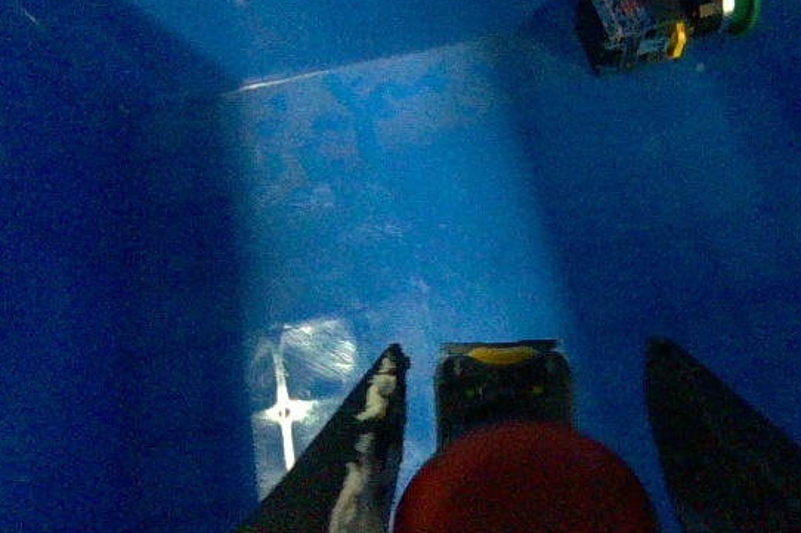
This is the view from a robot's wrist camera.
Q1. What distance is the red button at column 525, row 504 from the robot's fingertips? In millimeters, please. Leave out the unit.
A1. 33

